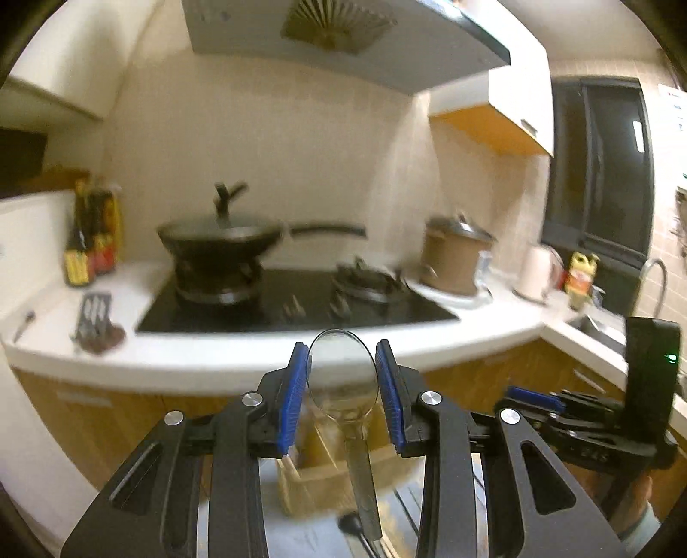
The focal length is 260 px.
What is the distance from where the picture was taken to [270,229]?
53.1 centimetres

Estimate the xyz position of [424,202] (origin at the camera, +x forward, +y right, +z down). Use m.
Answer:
(1.067, 0.348, -0.356)

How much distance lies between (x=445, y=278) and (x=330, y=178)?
0.531 m

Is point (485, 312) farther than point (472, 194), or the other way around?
point (472, 194)

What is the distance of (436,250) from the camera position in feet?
2.779

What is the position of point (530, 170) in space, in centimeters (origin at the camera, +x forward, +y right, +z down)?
(101.5, 96.3, -59.0)

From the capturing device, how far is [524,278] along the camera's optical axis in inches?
37.02

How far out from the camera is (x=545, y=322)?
0.704 m

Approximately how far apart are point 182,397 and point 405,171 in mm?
1048

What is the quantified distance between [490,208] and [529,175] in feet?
0.998

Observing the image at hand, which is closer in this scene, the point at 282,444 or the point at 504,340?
the point at 282,444

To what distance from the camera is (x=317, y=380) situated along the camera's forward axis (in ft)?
0.399

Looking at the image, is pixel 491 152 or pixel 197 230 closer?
pixel 197 230

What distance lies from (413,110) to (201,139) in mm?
828

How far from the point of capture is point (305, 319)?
0.518 m

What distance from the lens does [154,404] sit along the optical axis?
1.054 feet

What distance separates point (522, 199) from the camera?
1.059 metres

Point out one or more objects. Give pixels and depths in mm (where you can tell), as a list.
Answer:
- beige utensil basket [326,480]: 196 mm
- clear plastic spoon [343,378]
- dark spoon [350,523]
